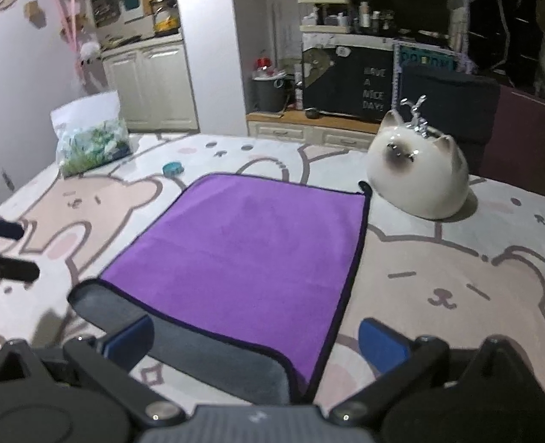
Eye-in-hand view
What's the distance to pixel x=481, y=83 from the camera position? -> About 0.863m
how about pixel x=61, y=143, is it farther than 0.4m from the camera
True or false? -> True
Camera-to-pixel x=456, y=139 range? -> About 1.023m
